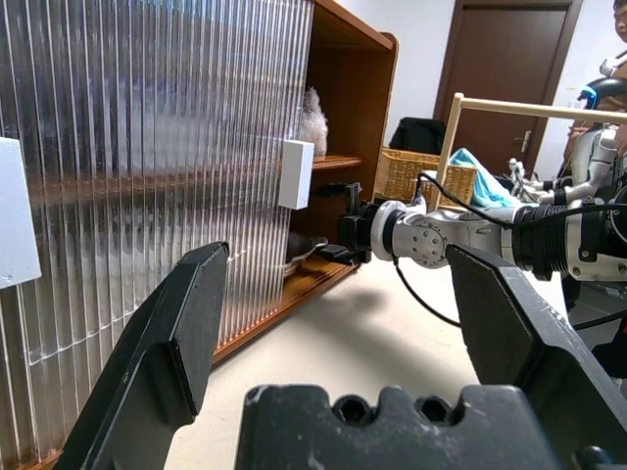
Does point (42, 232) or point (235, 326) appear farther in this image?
point (235, 326)

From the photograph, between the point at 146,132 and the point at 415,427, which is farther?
the point at 146,132

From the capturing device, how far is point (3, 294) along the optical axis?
7.10 inches

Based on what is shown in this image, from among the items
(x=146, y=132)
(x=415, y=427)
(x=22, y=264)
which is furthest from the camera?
(x=146, y=132)

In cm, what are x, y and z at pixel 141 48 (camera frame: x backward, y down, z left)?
(-21.4, -10.8, 9.7)

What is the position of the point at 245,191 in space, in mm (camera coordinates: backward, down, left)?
(-321, -40, 57)

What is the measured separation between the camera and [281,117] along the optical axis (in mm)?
345

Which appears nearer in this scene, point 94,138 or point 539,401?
point 539,401

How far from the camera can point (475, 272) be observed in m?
0.093

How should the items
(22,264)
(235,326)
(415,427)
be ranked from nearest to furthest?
(415,427) → (22,264) → (235,326)

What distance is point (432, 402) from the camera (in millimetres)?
61

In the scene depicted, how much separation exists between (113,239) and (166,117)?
0.082 metres

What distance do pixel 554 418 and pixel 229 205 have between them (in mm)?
270

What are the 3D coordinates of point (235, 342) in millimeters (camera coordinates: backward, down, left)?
(-337, 91, 69)

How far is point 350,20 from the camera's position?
391 millimetres

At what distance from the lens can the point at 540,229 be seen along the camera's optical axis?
32.9 centimetres

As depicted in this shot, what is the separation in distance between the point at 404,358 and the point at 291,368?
0.108 meters

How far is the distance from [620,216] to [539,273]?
0.248ft

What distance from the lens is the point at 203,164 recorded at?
0.898 ft

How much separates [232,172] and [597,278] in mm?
311

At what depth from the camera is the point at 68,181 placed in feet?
0.642

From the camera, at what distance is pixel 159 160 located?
0.242 metres

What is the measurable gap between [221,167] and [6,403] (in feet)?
0.624
